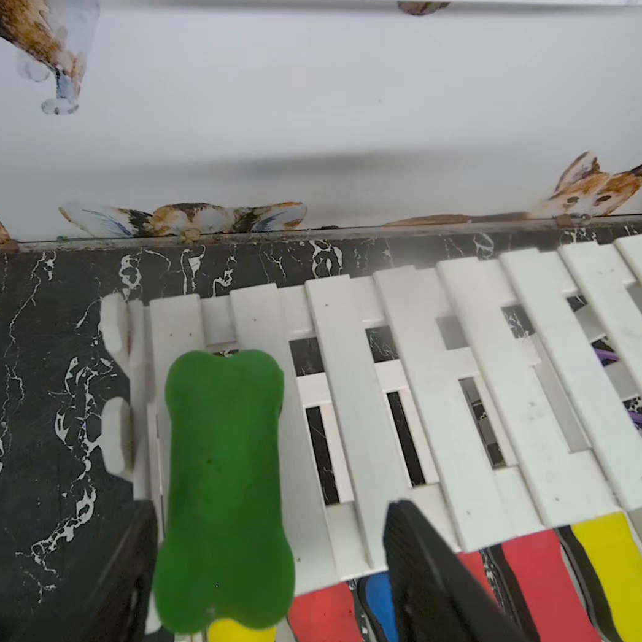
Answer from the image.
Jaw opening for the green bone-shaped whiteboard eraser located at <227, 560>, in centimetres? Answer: 3.2
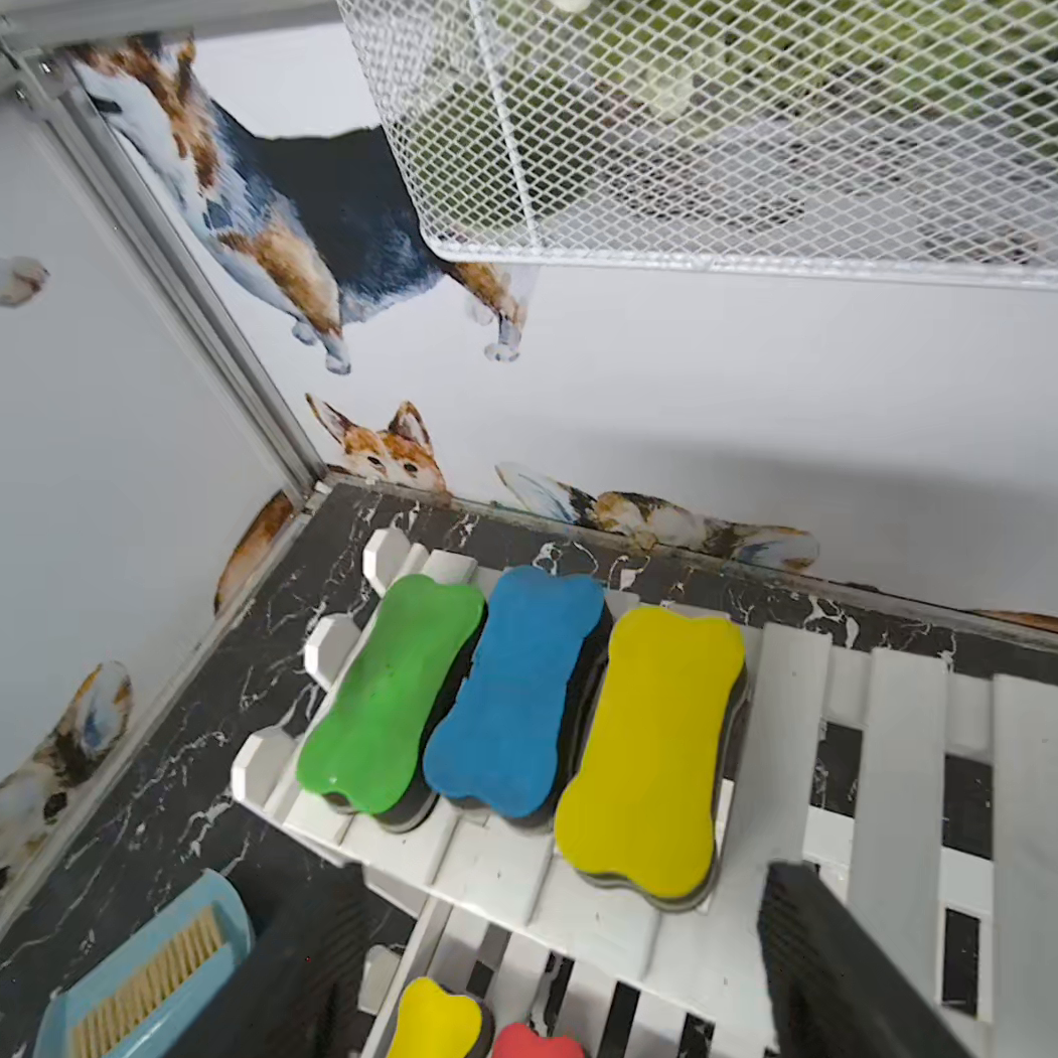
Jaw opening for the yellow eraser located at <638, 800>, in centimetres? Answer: 3.4
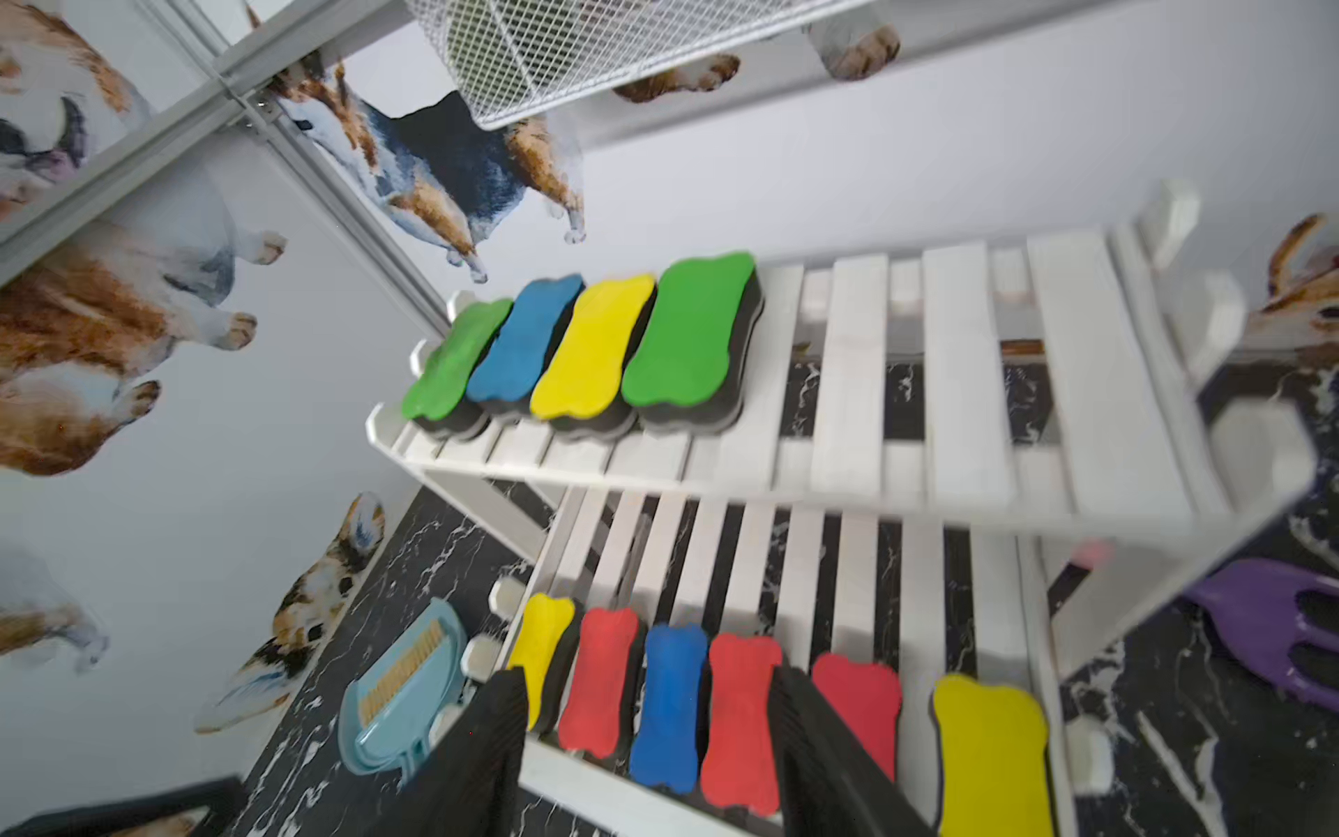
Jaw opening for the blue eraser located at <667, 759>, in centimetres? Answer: 2.9
